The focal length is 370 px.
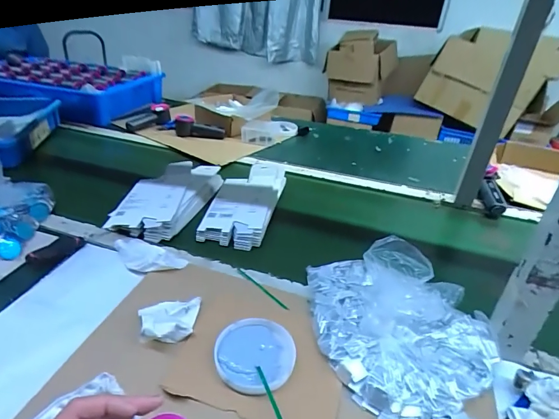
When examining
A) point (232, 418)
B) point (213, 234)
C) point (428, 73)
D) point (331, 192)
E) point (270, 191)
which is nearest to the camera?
point (232, 418)

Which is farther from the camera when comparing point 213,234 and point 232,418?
point 213,234

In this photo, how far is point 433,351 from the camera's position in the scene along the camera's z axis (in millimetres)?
471

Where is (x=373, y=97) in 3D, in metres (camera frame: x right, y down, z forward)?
(0.655, -0.783, 2.587)

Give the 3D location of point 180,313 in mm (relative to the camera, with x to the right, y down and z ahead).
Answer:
(-140, 147, 520)

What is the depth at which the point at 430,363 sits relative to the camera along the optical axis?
0.452 meters

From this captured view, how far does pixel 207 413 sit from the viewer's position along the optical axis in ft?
1.368

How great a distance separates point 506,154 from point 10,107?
1.554 m

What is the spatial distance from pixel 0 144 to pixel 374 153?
3.215 ft

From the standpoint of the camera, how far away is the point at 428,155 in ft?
3.825

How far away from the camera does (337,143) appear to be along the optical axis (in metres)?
1.197

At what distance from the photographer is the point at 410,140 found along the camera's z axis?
1.203 m

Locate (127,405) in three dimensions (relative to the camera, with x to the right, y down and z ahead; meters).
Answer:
(-0.135, 0.173, 0.325)

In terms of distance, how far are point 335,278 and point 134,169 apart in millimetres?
626

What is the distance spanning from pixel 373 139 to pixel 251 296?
0.785 meters

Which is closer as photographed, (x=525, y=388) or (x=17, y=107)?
(x=525, y=388)

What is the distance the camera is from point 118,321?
528 mm

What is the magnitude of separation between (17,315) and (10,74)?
1.103 meters

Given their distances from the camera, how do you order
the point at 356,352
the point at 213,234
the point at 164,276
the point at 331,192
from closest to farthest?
the point at 356,352, the point at 164,276, the point at 213,234, the point at 331,192

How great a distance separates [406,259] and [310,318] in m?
0.161

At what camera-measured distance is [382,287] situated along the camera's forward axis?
478mm

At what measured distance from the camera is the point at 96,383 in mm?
364

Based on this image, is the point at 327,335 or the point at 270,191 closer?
the point at 327,335
